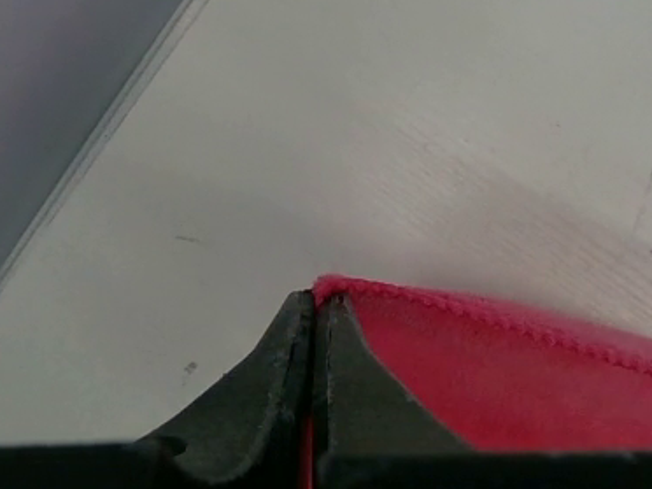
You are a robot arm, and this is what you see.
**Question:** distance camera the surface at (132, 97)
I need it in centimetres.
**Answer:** 27.5 centimetres

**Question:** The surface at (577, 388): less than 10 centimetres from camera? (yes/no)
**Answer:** no

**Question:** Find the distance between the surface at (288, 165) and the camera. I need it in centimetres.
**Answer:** 26.0 centimetres

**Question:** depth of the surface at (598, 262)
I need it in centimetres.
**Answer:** 23.8 centimetres

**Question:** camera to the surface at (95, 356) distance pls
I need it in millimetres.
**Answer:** 272 millimetres

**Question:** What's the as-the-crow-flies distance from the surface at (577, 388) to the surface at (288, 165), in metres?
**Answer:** 0.129 metres

